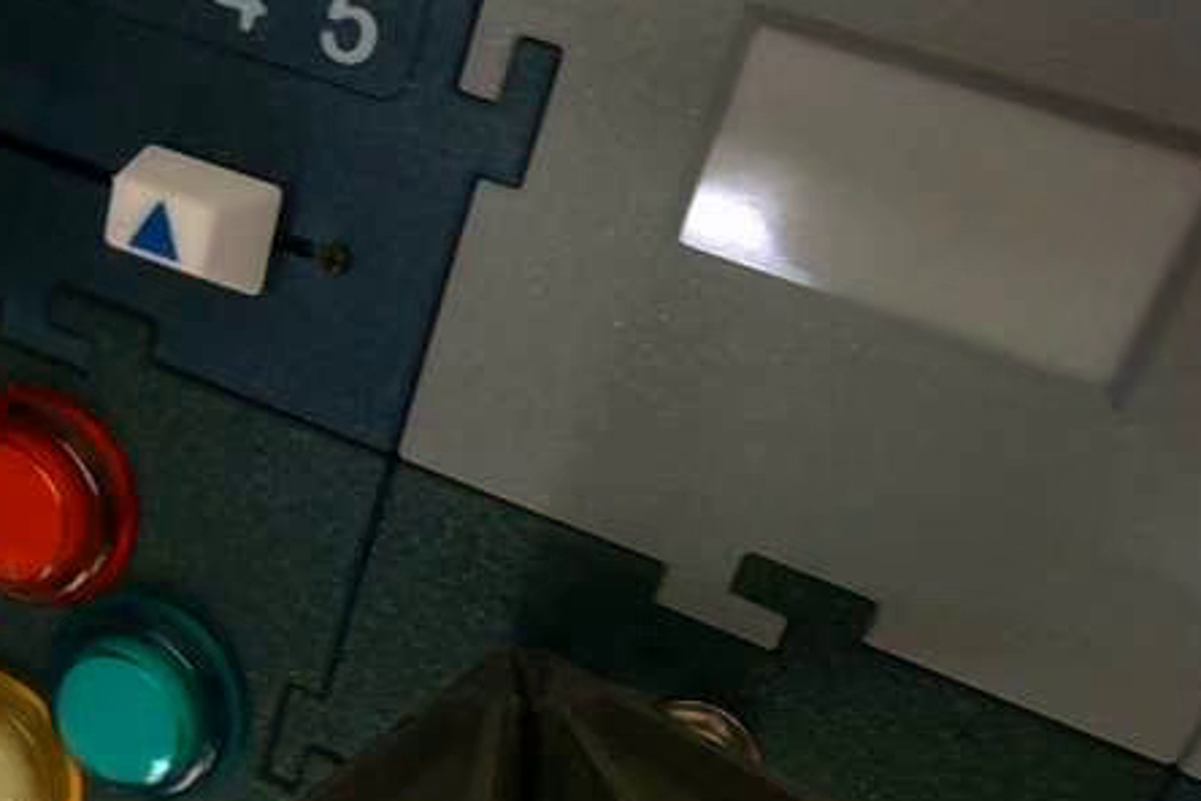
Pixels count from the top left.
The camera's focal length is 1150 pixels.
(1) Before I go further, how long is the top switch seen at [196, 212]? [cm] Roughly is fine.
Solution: 2 cm
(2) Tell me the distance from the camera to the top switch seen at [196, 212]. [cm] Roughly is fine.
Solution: 14 cm
